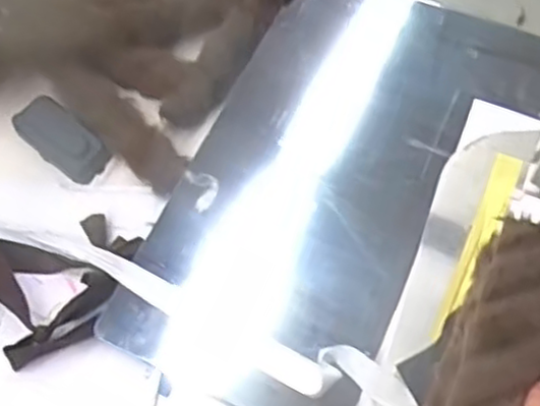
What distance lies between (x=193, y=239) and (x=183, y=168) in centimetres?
7.2

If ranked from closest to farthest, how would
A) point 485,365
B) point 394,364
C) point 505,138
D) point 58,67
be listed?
point 485,365
point 394,364
point 505,138
point 58,67

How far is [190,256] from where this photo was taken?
68.2 cm

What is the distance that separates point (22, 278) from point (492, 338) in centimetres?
42.1

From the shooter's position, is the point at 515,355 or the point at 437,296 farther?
the point at 437,296

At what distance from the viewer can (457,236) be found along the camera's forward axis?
2.159 ft

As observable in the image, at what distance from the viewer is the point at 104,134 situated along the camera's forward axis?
73.8 cm

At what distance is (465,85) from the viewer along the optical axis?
2.347ft

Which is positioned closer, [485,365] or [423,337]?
[485,365]

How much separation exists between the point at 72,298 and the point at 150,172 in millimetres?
138

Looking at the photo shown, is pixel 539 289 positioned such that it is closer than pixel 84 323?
Yes

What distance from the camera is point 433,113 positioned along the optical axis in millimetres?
709

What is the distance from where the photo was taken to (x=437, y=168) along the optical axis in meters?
0.679

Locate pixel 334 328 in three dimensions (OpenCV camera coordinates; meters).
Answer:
(0.056, 0.109, 0.648)

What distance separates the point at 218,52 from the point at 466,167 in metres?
0.276

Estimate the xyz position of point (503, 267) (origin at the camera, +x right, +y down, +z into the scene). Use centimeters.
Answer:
(16.4, 4.5, 51.2)

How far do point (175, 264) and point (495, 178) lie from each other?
30.1cm

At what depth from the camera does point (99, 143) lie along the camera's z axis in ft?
2.422

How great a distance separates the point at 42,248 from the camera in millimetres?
714

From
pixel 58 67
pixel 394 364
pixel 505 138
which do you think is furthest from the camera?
pixel 58 67

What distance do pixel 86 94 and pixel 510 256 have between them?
45.3 cm

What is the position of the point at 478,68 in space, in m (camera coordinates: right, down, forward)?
(0.207, -0.133, 0.719)

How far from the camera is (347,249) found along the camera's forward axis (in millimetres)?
680
